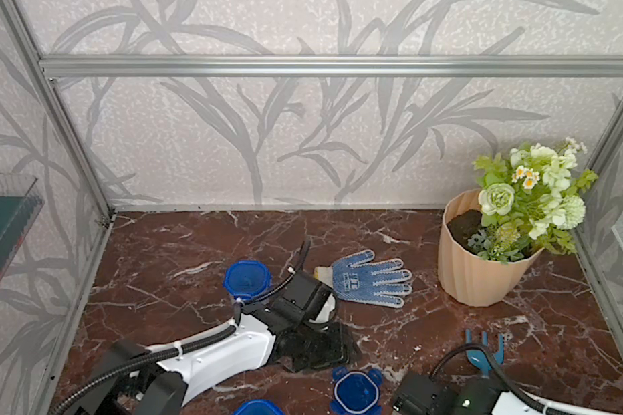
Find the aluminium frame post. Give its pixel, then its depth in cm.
(23, 29), 88.7 cm
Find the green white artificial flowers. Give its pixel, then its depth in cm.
(531, 198), 87.3 cm
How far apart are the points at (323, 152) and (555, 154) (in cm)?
50.2
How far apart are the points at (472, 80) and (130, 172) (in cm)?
80.7
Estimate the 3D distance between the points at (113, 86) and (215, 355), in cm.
71.4
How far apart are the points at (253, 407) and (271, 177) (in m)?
0.62
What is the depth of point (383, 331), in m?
1.01
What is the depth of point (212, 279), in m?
1.10
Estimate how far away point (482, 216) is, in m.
0.88
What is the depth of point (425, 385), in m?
0.67
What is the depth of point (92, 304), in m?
1.06
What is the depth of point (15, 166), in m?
0.93
